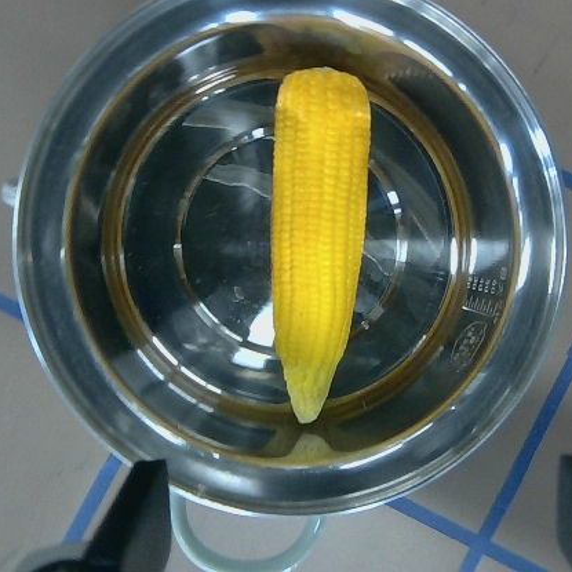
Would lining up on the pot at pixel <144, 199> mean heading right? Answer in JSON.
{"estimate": false}
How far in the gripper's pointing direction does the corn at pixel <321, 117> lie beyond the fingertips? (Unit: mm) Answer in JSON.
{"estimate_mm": 151}
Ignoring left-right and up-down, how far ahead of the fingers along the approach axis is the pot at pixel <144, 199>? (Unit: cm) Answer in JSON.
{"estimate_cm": 18.1}
